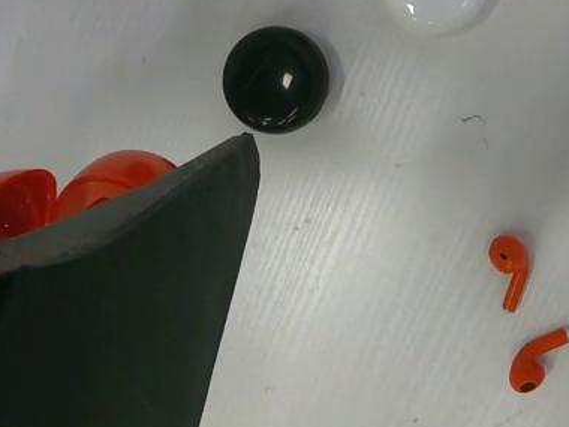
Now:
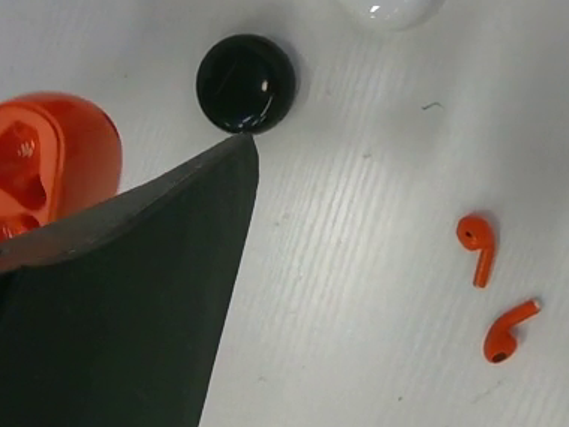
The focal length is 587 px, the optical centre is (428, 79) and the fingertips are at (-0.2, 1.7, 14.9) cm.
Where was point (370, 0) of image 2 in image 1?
[417, 3]
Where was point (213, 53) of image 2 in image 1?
[243, 44]
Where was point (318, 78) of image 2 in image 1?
[352, 79]
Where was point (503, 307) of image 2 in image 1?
[532, 334]
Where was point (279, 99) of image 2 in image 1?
[310, 99]
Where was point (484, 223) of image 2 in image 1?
[520, 245]
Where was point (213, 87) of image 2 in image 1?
[241, 82]
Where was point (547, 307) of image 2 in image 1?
out of view
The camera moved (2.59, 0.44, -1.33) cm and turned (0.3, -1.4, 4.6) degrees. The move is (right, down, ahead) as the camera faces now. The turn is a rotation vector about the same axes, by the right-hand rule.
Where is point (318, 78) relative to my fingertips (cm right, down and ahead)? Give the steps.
Same point in image 1: (352, 79)
Lens distortion: small
Corrected for the turn = (352, 79) rotated by (-0.3, 1.4, -4.6) degrees = (367, 88)
Shift in x = 367 − 318 = 49 px
Pixels from centre = 367 − 428 = -61 px
Depth = (focal length × move right − pixels from centre × move ahead) / shift = (587 × 2.59 − (-61) × (-1.33)) / 49 = (1520.33 − 81.13) / 49 = 1439.2 / 49 = 29.4 cm
Right of the camera = (x − centre x) × depth / focal length = (318 − 428) × 29.4 / 587 = -5.5 cm
Down from the camera = (y − centre y) × depth / focal length = (78 − 79) × 29.4 / 587 = -0.1 cm
From the fingertips = (right, down, depth) − fingertips = (-5.5, -0.1, 29.4) − (-0.2, 1.7, 14.9) = (-5.3, -1.8, 14.5) cm
Would the fingertips close on that exact spot? no
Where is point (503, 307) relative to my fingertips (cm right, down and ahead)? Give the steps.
Same point in image 1: (532, 334)
Lens distortion: small
Corrected for the turn = (532, 334) rotated by (-0.3, 1.4, -4.6) degrees = (568, 329)
Shift in x = 568 − 503 = 65 px
Pixels from centre = 568 − 428 = 140 px
Depth = (focal length × move right − pixels from centre × move ahead) / shift = (587 × 2.59 − 140 × (-1.33)) / 65 = (1520.33 − (-186.2)) / 65 = 1706.53 / 65 = 26.3 cm
Right of the camera = (x − centre x) × depth / focal length = (503 − 428) × 26.3 / 587 = 3.4 cm
Down from the camera = (y − centre y) × depth / focal length = (307 − 79) × 26.3 / 587 = 10.2 cm
From the fingertips = (right, down, depth) − fingertips = (3.4, 10.2, 26.3) − (-0.2, 1.7, 14.9) = (3.6, 8.5, 11.4) cm
Would the fingertips close on that exact spot? no
